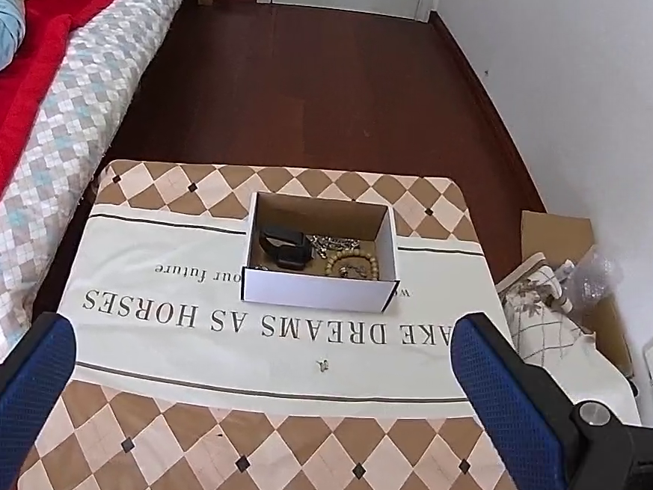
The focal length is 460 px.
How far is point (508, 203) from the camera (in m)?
1.35
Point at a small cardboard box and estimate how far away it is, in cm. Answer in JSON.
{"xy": [267, 283], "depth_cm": 51.8}
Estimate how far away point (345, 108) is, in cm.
165.9
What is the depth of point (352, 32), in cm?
214.9
